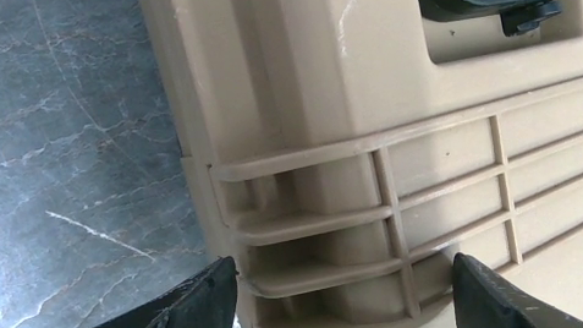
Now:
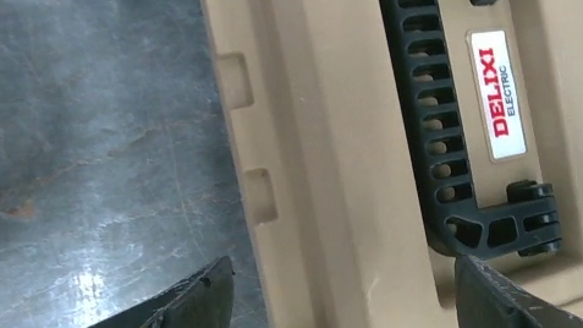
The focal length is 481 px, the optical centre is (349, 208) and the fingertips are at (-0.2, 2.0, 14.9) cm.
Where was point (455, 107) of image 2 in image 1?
out of view
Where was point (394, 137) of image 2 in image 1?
out of view
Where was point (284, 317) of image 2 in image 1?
[209, 92]
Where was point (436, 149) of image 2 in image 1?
out of view
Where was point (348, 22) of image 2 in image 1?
out of view
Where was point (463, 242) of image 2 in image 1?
out of view
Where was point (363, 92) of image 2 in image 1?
out of view
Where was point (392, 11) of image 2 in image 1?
out of view
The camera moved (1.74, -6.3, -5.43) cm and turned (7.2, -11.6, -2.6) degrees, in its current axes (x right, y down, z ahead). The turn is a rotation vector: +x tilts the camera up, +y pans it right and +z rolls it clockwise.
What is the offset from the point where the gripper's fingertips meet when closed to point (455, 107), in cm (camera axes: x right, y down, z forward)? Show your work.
Match in image 1: out of view, so can't triangulate
Estimated depth ≈ 19.2 cm
Right of the camera = (x − centre x) × depth / focal length = (455 − 349) × 19.2 / 481 = 4.2 cm
Down from the camera = (y − centre y) × depth / focal length = (107 − 208) × 19.2 / 481 = -4.0 cm
From the fingertips = (right, down, depth) − fingertips = (4.2, -4.0, 19.2) − (-0.2, 2.0, 14.9) = (4.4, -6.0, 4.3) cm
Would the fingertips close on that exact spot? no
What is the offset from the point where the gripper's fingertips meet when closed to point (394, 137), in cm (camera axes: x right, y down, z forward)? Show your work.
Match in image 1: out of view, so can't triangulate
Estimated depth ≈ 18.3 cm
Right of the camera = (x − centre x) × depth / focal length = (394 − 349) × 18.3 / 481 = 1.7 cm
Down from the camera = (y − centre y) × depth / focal length = (137 − 208) × 18.3 / 481 = -2.7 cm
From the fingertips = (right, down, depth) − fingertips = (1.7, -2.7, 18.3) − (-0.2, 2.0, 14.9) = (1.9, -4.7, 3.4) cm
Would the fingertips close on that exact spot? no
